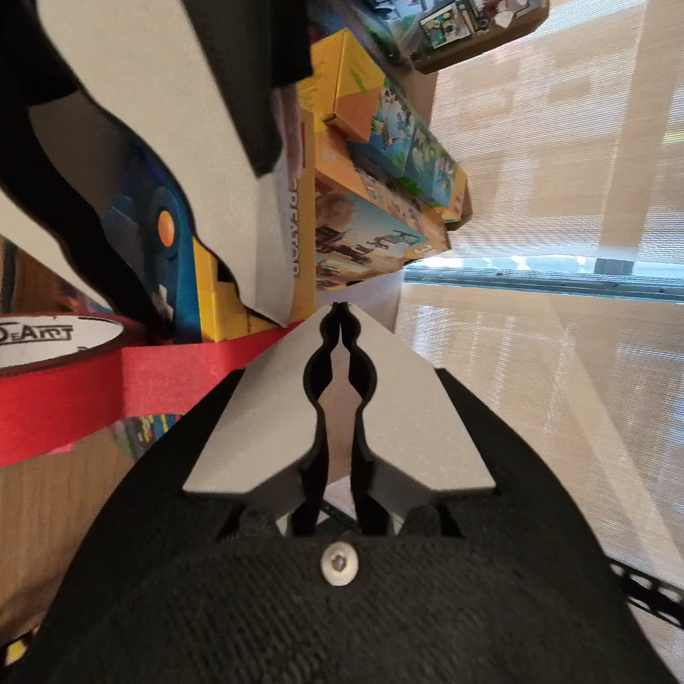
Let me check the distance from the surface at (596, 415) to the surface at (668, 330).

About 16 cm apart.

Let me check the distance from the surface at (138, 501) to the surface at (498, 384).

About 63 cm apart.

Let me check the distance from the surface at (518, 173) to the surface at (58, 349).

About 70 cm apart.

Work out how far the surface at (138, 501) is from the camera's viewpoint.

Somewhere near 6 cm.

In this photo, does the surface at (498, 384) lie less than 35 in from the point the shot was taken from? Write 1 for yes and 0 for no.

1

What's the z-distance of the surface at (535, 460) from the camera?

About 7 cm from the camera.

